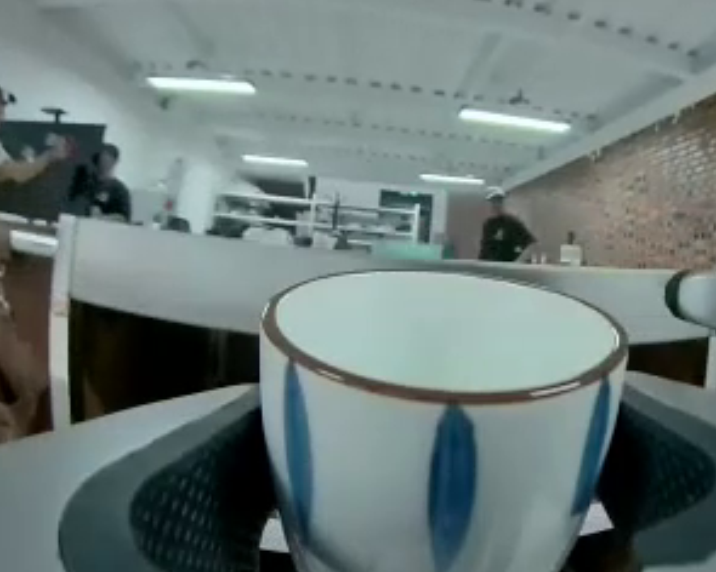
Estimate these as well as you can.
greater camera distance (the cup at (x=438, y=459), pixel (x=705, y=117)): pixel (x=705, y=117)
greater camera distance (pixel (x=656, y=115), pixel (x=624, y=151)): pixel (x=624, y=151)
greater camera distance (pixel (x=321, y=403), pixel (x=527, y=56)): pixel (x=527, y=56)
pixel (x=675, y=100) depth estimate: 215 cm
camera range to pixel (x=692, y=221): 216 cm
